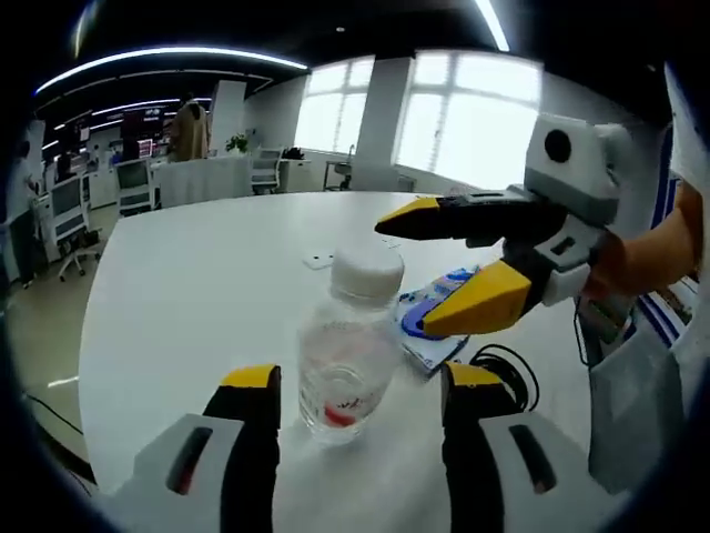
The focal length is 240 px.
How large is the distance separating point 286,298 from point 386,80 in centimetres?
343.6

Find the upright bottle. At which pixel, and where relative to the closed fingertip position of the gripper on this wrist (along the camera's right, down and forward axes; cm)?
(346, 347), offset (-0.4, -1.2, -2.0)

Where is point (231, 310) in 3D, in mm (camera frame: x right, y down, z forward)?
(-183, 64, 288)

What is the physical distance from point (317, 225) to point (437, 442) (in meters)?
0.595

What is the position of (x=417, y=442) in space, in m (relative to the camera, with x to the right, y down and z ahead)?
(0.054, 0.172, 0.173)

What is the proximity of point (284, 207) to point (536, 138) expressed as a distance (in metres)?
0.788

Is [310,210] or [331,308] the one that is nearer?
[331,308]

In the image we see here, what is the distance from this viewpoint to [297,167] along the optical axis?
312.6cm

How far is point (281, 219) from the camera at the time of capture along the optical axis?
0.652 metres

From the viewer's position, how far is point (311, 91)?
3.513 metres

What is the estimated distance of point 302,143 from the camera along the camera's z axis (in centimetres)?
396.6

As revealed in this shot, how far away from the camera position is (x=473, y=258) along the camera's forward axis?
665 mm

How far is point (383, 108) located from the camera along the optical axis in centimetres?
268.9

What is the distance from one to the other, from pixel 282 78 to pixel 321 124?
80.66 inches

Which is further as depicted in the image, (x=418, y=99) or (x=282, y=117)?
(x=282, y=117)

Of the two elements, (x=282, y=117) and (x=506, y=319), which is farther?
(x=282, y=117)

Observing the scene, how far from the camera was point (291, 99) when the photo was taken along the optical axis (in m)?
3.826

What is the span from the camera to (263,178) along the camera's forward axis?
290.2 centimetres
